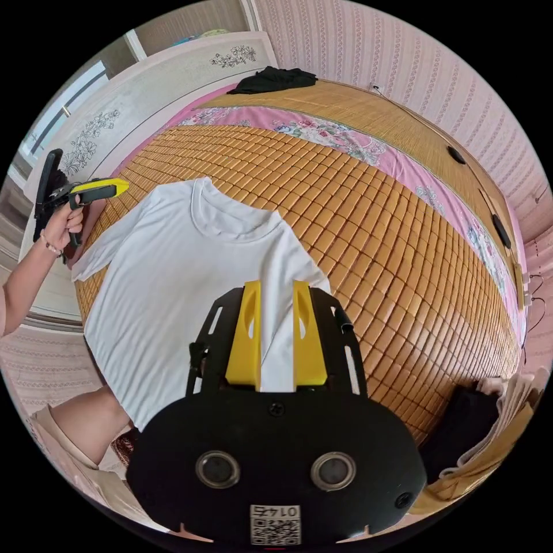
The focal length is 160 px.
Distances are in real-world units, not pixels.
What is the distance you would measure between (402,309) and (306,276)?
0.177 meters

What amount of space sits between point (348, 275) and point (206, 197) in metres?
0.321

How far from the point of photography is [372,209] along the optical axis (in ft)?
0.887

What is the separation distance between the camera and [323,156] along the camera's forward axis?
0.316m

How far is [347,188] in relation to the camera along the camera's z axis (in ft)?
0.939

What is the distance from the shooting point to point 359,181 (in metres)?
0.289

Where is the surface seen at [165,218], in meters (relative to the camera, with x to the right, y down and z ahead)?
(-0.265, -0.152, 0.314)

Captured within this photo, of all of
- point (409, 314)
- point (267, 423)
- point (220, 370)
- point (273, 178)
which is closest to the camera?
point (267, 423)

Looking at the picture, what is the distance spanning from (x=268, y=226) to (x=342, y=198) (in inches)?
6.26

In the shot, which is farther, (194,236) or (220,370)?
(194,236)

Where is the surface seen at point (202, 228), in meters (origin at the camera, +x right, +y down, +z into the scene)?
(-0.149, -0.107, 0.293)

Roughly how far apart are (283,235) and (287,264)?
0.050m

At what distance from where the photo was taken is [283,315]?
0.793 feet

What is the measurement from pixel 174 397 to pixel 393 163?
73.4 cm

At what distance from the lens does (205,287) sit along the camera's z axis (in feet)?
0.874

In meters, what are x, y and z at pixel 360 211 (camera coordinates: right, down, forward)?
(0.159, -0.135, 0.271)

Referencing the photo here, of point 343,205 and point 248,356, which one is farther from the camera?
point 343,205

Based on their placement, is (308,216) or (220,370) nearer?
(220,370)

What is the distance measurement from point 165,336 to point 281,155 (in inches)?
18.54

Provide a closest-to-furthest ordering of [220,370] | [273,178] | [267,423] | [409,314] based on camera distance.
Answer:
[267,423]
[220,370]
[409,314]
[273,178]

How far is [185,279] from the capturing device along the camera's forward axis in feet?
0.902

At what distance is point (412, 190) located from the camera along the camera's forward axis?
278mm

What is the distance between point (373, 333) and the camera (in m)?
0.224
